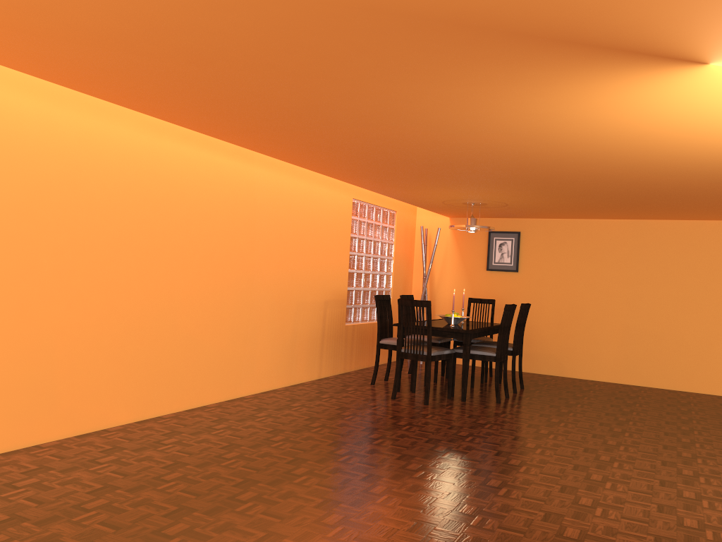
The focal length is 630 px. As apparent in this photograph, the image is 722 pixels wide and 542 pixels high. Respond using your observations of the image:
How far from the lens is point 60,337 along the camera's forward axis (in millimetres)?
3288

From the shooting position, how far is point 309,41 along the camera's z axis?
2.05 metres

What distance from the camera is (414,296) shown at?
24.9ft

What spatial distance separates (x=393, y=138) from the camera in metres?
3.40

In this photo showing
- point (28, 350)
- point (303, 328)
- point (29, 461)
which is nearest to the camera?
point (29, 461)

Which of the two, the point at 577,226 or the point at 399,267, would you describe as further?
the point at 399,267

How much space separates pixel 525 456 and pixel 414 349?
1547 millimetres

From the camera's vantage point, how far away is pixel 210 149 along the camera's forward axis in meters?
4.25

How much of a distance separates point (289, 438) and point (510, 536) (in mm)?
1567

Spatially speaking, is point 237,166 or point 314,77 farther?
point 237,166

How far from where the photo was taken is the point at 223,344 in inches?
176

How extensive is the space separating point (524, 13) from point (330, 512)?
1950 mm

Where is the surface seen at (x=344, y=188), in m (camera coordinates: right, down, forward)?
(-0.16, -0.78, 5.96)

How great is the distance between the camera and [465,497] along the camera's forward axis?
279 centimetres

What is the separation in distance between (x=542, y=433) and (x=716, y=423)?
1651 mm

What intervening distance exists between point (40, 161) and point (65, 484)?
61.7 inches

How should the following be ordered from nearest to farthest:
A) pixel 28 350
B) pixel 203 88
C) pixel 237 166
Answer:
1. pixel 203 88
2. pixel 28 350
3. pixel 237 166

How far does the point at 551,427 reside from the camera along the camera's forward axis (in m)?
4.30

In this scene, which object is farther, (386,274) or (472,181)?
(386,274)

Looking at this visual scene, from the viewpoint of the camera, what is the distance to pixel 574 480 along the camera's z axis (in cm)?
312

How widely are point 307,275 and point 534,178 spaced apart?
211 centimetres

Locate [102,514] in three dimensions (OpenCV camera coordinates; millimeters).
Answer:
(-977, 921, 2364)

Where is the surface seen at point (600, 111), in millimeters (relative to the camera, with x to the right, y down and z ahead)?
(1017, -676, 2657)
